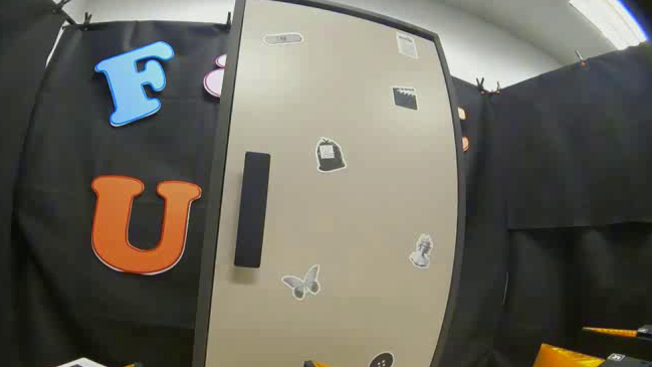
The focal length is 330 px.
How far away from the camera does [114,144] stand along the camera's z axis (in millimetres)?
764

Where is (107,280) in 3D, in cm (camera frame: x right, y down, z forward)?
(-53.7, 26.9, 63.2)

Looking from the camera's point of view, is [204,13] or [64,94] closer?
[64,94]

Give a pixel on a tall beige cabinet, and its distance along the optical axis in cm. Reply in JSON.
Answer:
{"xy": [332, 224], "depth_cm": 40.0}

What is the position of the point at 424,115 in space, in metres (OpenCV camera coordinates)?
(0.161, -0.124, 0.488)

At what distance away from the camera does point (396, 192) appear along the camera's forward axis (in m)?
0.441

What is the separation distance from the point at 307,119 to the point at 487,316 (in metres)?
1.073

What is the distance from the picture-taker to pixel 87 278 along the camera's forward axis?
0.612 m

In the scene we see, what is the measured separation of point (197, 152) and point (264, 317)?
646 millimetres

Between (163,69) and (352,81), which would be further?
(163,69)

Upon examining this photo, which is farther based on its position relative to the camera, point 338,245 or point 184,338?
point 184,338

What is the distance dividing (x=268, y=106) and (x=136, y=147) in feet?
1.941

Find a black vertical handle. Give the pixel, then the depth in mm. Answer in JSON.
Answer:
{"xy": [252, 209], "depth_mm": 363}

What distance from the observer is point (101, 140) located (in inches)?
29.65

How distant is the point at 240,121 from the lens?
1.280 ft

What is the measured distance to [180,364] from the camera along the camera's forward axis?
63.2 cm

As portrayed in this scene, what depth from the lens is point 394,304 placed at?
410 millimetres

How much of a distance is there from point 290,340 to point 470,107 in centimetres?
124.3

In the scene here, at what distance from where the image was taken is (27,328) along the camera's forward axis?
49.7cm
